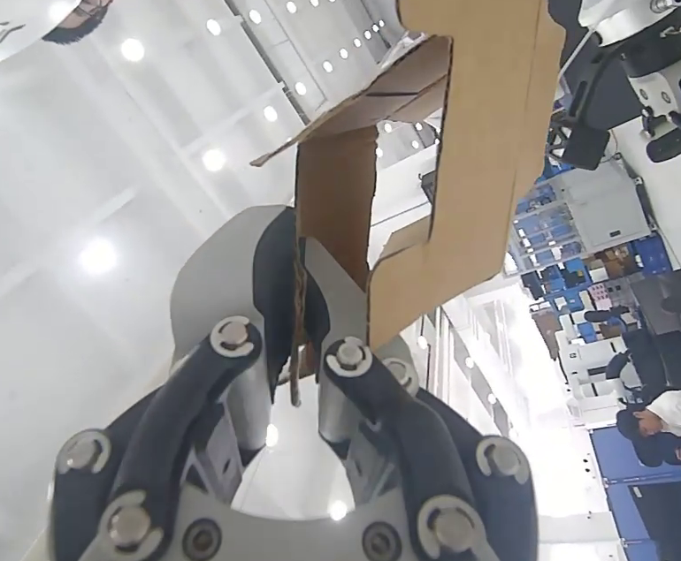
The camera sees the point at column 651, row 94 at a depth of 0.38 m.
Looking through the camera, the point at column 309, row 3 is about 8.03 m away.
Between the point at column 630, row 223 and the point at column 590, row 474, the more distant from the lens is the point at column 590, row 474.
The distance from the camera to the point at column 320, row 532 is 0.06 m.
